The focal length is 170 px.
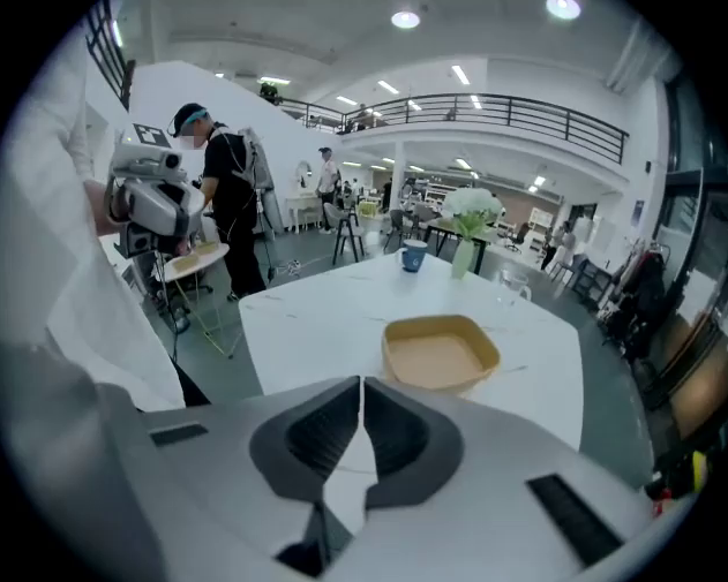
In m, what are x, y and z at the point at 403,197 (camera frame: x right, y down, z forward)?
(1.040, -2.481, 4.237)

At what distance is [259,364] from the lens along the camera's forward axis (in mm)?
254

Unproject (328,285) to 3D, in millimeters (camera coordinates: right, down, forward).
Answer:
(-96, -16, 464)

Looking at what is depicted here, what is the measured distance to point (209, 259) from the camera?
0.785 metres

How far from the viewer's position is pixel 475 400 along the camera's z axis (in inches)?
8.48

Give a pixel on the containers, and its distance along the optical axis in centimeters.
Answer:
(442, 353), 28.2 centimeters

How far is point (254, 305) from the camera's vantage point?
0.372 metres

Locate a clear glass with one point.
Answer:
(516, 284)

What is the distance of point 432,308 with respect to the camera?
40.5cm

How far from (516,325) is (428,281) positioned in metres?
0.272

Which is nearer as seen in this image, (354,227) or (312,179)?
(354,227)

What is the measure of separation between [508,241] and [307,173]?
5425mm

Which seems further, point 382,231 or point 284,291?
point 382,231

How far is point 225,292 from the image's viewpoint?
5.448 ft

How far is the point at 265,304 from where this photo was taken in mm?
381

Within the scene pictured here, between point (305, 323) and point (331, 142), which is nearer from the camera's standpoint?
point (305, 323)

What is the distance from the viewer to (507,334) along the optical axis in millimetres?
331

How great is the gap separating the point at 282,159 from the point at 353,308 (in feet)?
13.259

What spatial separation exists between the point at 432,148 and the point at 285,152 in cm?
337.7
